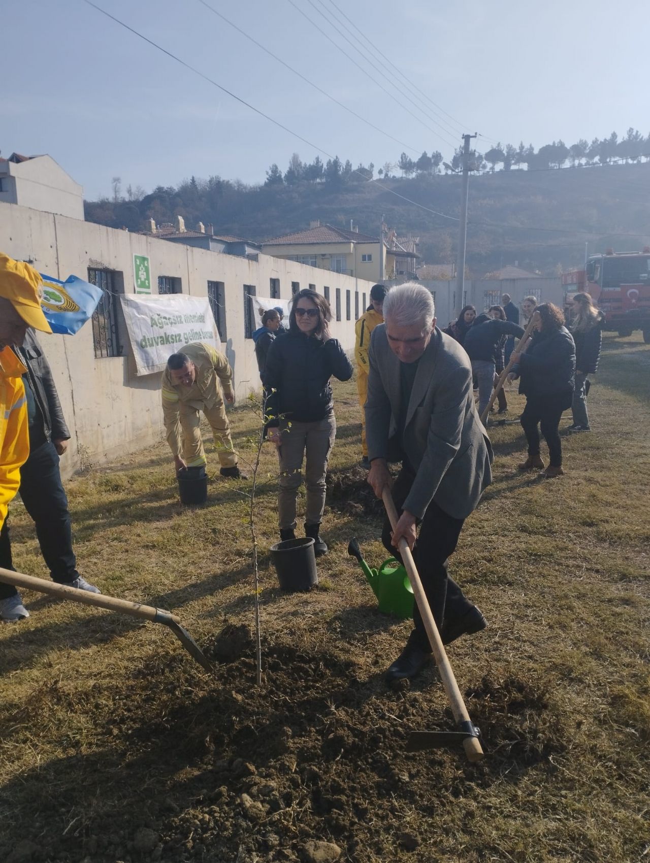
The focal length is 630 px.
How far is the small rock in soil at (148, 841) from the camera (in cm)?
217.0
